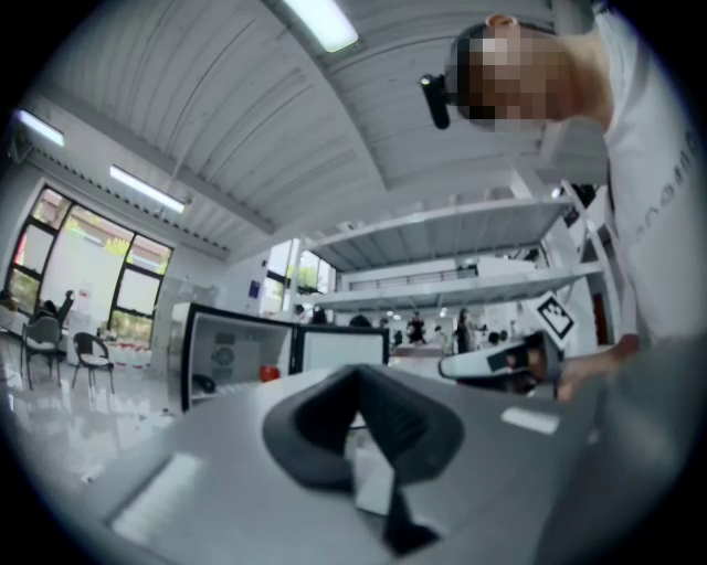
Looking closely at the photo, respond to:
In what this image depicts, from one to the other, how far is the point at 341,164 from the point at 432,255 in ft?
4.38

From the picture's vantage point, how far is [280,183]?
1797 mm

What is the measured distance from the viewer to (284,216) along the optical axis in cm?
240.9

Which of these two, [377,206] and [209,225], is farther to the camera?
[209,225]

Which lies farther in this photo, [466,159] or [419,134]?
[466,159]

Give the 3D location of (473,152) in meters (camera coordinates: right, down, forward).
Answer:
(1.205, -1.319, 1.225)

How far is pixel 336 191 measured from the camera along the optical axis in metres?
1.95

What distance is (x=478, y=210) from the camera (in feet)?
2.42

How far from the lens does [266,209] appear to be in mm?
2224

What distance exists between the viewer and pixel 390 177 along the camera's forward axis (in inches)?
66.42

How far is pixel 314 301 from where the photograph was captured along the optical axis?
3.392ft

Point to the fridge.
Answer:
(190, 341)

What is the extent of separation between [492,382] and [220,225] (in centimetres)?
369.9

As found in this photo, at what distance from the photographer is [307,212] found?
7.577 ft

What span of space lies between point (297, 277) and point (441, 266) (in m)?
4.41

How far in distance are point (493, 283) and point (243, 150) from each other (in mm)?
2372

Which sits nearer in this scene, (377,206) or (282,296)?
(377,206)

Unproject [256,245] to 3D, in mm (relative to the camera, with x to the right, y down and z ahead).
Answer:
(-1813, -681, 2798)
